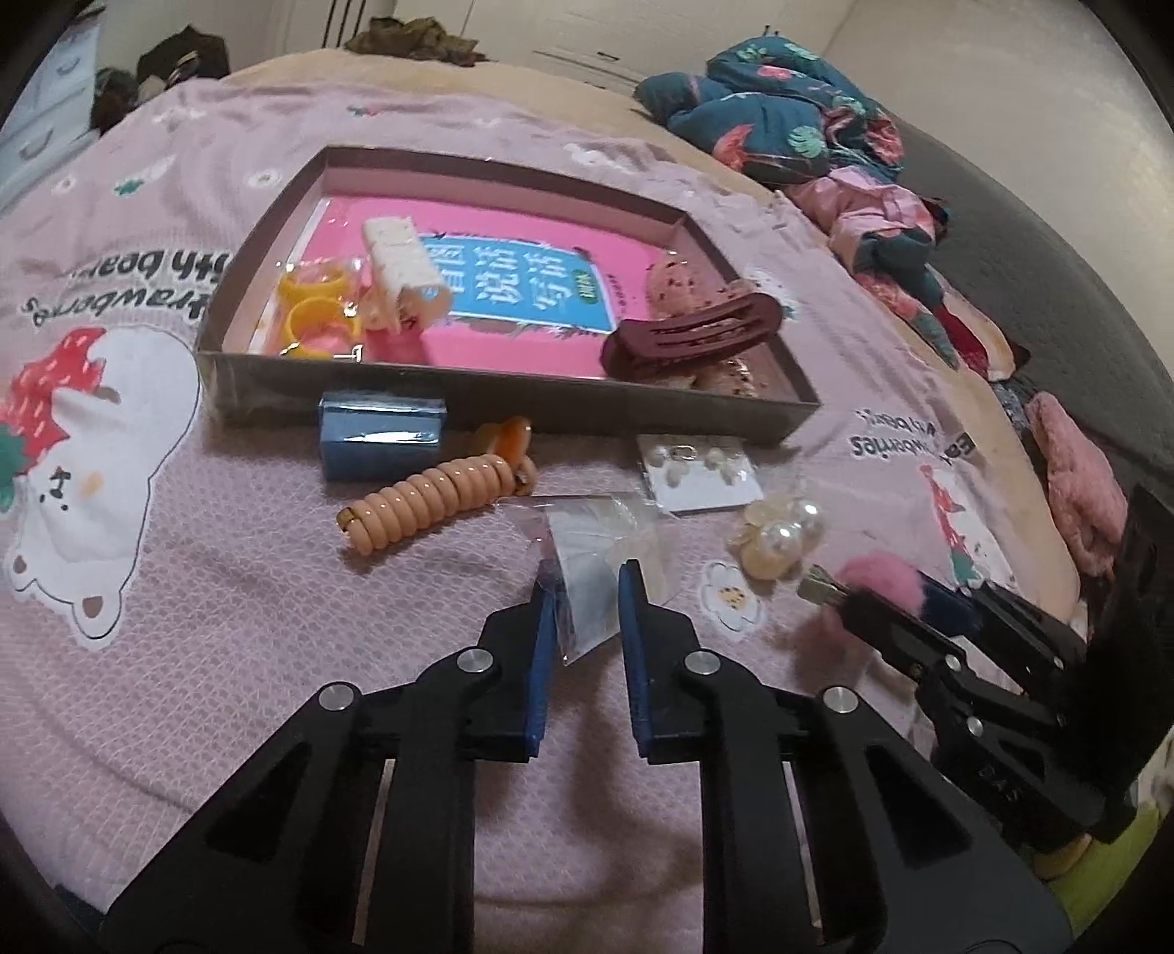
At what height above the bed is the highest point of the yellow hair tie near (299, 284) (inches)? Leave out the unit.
0.6
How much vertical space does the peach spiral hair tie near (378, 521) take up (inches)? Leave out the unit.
0.6
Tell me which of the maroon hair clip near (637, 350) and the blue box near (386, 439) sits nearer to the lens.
blue box
